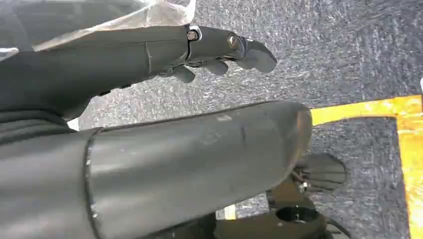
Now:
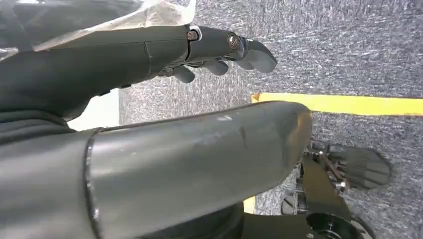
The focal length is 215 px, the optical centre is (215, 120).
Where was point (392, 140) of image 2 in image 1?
[339, 142]
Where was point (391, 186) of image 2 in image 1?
[349, 183]
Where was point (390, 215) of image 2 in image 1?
[356, 210]
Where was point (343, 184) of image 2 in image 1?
[305, 184]
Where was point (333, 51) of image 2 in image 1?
[275, 76]
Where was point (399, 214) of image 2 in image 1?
[362, 207]
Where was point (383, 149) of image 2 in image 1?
[334, 151]
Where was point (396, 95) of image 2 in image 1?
[331, 104]
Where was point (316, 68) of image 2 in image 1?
[265, 93]
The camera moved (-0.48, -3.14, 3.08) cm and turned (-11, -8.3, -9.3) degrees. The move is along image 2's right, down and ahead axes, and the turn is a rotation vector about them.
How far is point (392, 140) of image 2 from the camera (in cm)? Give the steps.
Match in image 1: (339, 142)
Lens distortion: small
Corrected for the turn = (339, 142) rotated by (11, 8.3, 9.3) degrees = (380, 125)
Shift in y = 125 - 140 = -15 px
Pixels from centre = 125 - 120 = 5 px
Depth = (focal length * move down - pixels from centre * move ahead) / shift = (215 * (-3.14) - 5 * 3.08) / (-15) = (-675.1 - 15.4) / (-15) = -690.5 / (-15) = 46.0 cm
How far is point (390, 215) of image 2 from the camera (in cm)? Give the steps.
Match in image 1: (356, 210)
Lens distortion: small
Corrected for the turn = (356, 210) rotated by (11, 8.3, 9.3) degrees = (378, 196)
Shift in y = 196 - 215 = -19 px
Pixels from centre = 196 - 120 = 76 px
Depth = (focal length * move down - pixels from centre * move ahead) / shift = (215 * (-3.14) - 76 * 3.08) / (-19) = (-675.1 - 234.08) / (-19) = -909.18 / (-19) = 47.9 cm
